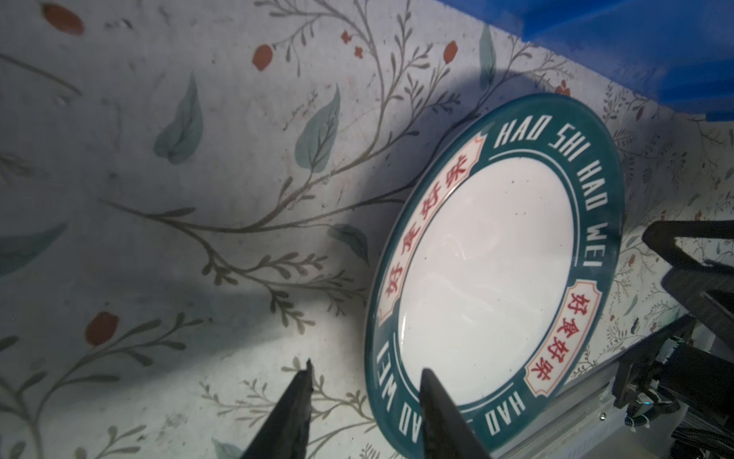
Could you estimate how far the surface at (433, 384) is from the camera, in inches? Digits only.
3.3
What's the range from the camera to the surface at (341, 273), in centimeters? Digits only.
12.4
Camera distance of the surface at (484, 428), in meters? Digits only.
0.177
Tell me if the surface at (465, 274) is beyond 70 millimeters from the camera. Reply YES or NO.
YES.
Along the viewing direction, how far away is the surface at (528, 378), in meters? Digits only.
0.196
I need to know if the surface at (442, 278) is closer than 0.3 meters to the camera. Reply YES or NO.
YES.
